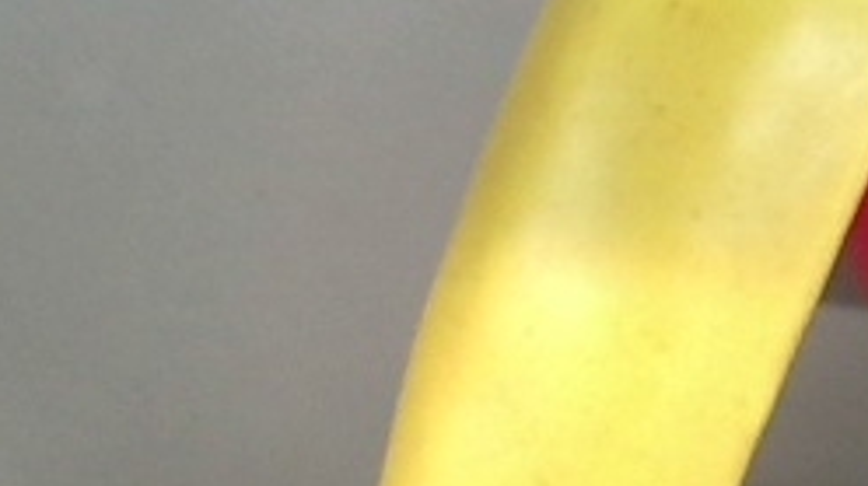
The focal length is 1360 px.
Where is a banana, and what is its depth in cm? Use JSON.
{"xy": [684, 145], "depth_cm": 12.0}
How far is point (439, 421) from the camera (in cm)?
13.0
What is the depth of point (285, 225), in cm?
35.6
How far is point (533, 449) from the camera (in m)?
0.12
